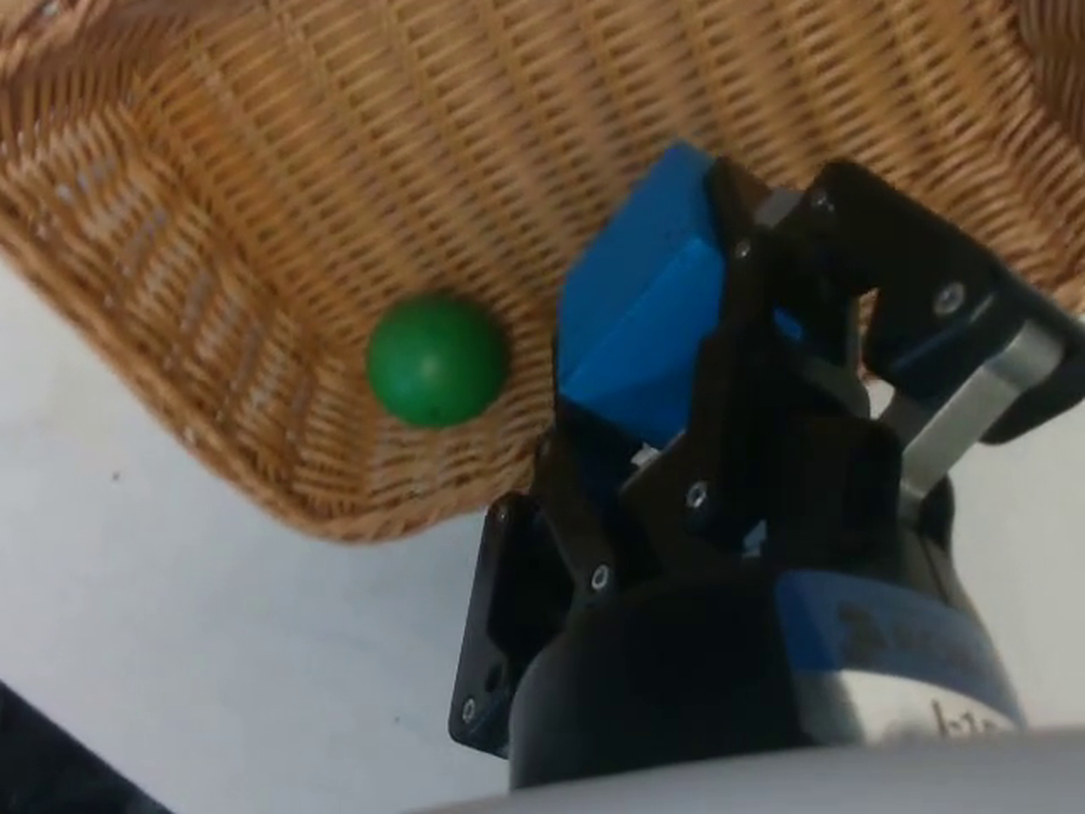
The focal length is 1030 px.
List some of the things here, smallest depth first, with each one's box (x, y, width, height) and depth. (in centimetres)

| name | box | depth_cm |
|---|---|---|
| green ball | [366, 293, 143, 134] | 31.5 |
| brown wicker basket | [0, 0, 1085, 539] | 33.0 |

